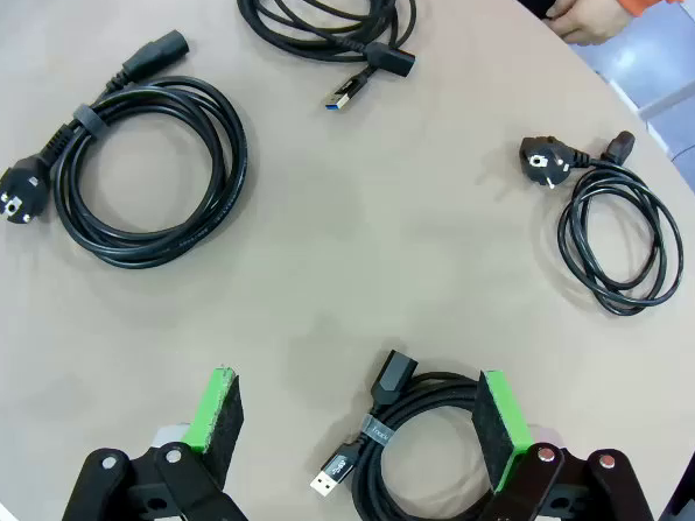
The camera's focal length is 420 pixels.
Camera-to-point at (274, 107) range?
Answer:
26.6 centimetres
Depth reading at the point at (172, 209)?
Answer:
24.5 centimetres
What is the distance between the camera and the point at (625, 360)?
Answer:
29.0 centimetres
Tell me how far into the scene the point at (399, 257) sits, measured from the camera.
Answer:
26.7 centimetres
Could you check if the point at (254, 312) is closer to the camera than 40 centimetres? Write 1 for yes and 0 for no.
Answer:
1
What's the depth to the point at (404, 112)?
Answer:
28.2 centimetres
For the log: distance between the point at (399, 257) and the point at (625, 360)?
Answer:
21.6 centimetres
